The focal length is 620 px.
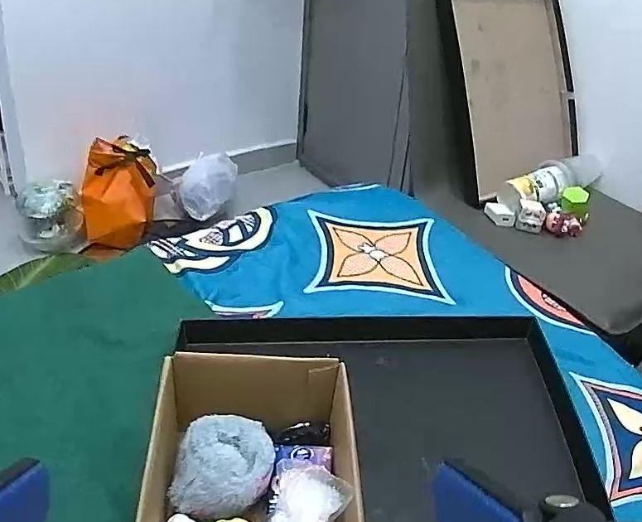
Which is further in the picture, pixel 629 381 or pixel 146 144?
pixel 146 144

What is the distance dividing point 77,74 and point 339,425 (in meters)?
1.348

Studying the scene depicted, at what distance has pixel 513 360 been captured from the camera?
0.667 metres

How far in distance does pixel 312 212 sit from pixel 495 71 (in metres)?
0.455

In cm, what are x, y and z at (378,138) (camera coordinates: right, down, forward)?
(16.9, -34.8, 173.2)

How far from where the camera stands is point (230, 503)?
0.436 metres

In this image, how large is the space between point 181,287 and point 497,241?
499 mm

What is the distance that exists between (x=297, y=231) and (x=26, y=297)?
0.377m

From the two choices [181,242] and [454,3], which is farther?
[454,3]

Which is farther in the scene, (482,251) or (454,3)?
(454,3)

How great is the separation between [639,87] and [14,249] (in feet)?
5.074

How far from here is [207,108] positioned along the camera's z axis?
5.823 feet

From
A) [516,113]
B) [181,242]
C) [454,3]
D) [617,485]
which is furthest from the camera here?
[516,113]

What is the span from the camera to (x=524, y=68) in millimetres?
1098

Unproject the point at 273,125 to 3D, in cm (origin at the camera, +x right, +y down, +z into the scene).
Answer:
(-14.6, -44.0, 196.3)

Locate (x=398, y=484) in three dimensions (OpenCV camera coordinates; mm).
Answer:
(73, 198, 526)

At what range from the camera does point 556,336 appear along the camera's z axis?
70.5cm

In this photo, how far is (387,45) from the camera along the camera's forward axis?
1584 mm

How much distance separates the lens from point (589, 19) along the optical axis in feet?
3.519

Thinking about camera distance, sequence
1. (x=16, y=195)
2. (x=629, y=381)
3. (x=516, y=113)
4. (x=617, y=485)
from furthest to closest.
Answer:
(x=16, y=195) > (x=516, y=113) > (x=629, y=381) > (x=617, y=485)

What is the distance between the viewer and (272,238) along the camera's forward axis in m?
0.838

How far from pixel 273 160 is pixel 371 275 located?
1297 millimetres

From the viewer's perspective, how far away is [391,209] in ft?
3.021
